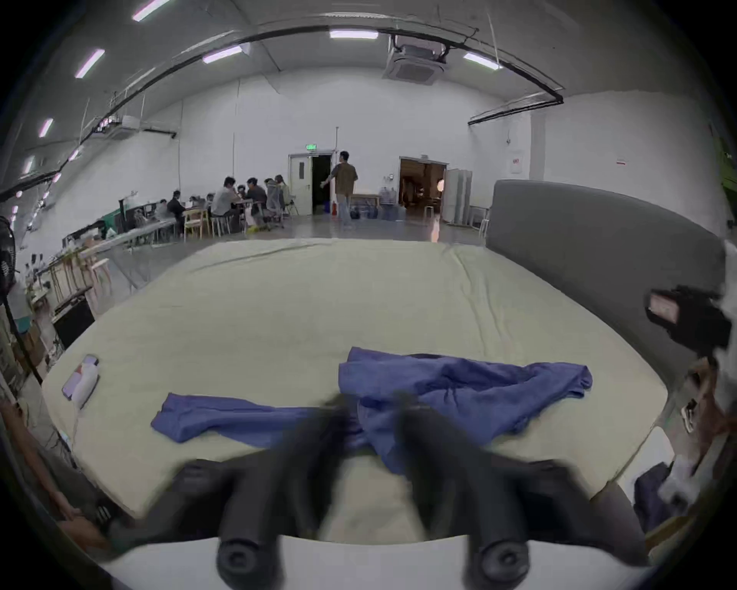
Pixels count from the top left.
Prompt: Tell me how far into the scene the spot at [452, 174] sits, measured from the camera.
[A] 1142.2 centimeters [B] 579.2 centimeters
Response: [B]

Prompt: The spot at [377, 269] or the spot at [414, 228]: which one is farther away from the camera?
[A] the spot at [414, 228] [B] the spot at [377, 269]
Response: [A]

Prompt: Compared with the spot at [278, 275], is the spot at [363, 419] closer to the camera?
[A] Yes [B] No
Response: [A]

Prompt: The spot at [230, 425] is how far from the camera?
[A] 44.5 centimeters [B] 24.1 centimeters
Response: [B]

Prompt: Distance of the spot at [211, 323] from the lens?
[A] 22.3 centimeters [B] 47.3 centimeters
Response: [B]

